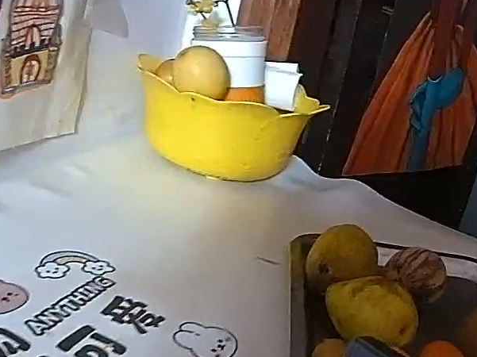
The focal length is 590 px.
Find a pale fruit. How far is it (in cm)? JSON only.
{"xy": [199, 69], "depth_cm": 55.0}
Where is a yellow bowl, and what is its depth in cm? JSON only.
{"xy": [230, 140], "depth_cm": 58.6}
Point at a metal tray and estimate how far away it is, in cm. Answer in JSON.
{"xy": [473, 280], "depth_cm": 47.6}
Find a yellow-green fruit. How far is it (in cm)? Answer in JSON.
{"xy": [376, 309], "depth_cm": 35.1}
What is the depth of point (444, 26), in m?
1.067
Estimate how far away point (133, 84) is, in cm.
68.4
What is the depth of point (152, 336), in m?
0.354
